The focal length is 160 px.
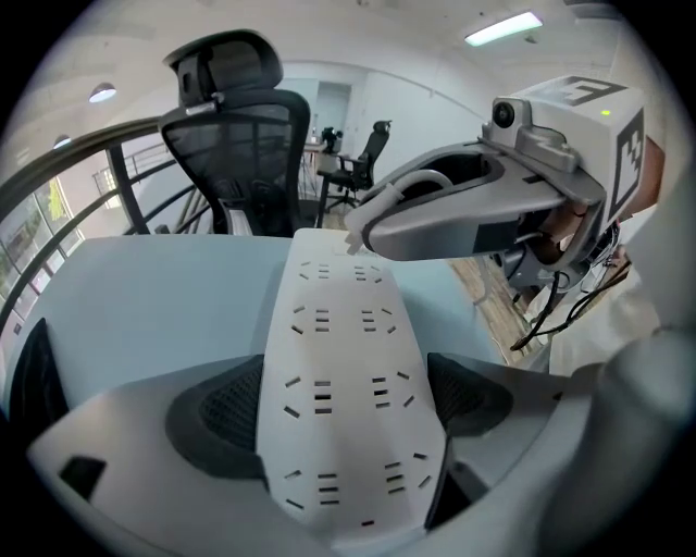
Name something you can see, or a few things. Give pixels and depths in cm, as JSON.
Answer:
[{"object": "strip", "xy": [337, 358], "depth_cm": 9.0}]

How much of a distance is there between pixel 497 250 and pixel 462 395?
0.235ft

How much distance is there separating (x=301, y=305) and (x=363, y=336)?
4.6 cm

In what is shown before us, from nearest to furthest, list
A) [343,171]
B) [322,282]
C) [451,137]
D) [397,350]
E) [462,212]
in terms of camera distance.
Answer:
[462,212]
[397,350]
[322,282]
[343,171]
[451,137]

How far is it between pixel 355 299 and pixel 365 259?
3.7cm

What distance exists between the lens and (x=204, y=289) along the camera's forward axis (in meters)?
0.13

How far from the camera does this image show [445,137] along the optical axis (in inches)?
90.81

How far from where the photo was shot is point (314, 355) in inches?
3.51

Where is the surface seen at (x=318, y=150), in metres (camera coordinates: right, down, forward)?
(-0.281, -1.133, 1.264)

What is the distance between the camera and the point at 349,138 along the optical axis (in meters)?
3.28

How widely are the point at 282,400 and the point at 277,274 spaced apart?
4.53 inches

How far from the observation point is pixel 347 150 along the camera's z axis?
137.39 inches

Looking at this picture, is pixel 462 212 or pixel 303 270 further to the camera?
pixel 303 270

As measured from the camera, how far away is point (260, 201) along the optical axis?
553 millimetres

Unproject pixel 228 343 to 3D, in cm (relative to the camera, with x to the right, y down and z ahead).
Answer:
(-8.9, 5.1, 10.1)

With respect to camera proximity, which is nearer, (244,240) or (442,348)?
(442,348)

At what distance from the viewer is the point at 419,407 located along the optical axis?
0.238ft

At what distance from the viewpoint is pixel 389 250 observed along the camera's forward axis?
0.09 metres
